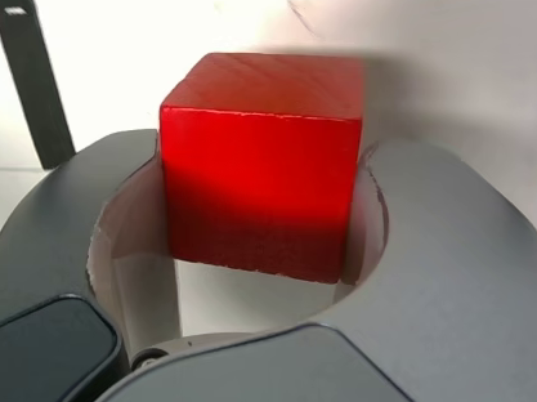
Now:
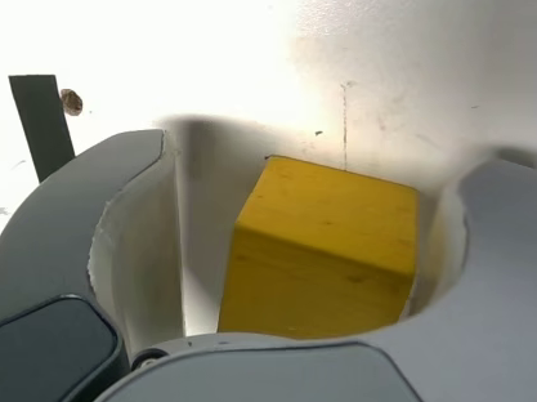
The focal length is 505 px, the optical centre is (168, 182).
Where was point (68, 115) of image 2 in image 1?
out of view
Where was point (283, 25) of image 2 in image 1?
out of view
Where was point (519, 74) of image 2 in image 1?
out of view
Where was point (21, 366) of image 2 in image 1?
on the gripper
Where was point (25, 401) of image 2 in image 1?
on the gripper
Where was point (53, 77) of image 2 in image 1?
out of view
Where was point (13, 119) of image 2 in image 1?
out of view
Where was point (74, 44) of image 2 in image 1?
out of view
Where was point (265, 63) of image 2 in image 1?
out of view
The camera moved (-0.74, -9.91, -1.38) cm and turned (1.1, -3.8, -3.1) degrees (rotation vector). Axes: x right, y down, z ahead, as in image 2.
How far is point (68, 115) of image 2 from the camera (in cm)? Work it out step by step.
In image 1: out of view, so can't triangulate
Depth ≈ 17.2 cm
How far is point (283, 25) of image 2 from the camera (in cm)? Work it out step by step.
In image 1: out of view, so can't triangulate
Depth ≈ 13.0 cm
